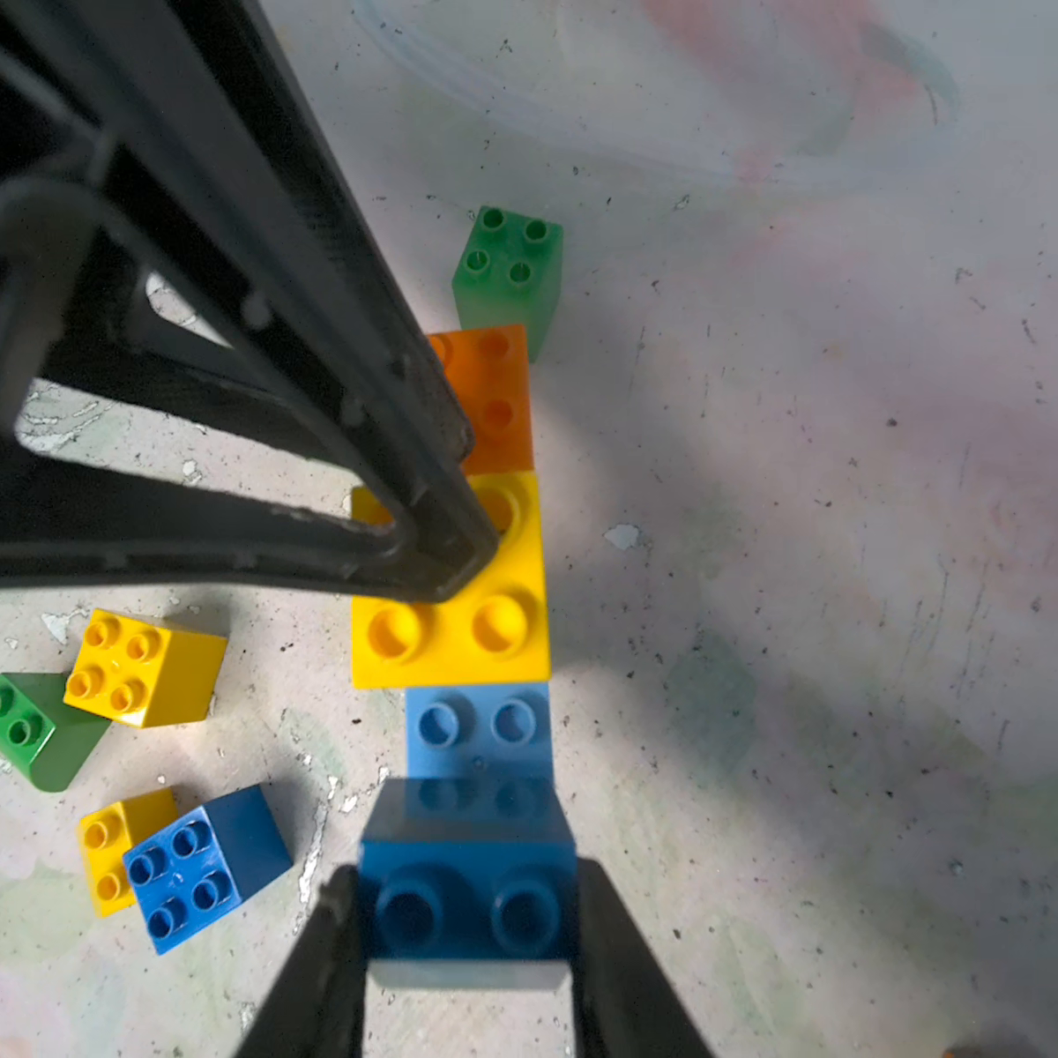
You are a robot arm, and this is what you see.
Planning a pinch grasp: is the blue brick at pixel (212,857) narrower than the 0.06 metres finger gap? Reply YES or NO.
YES.

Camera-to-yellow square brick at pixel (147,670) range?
0.203 metres.

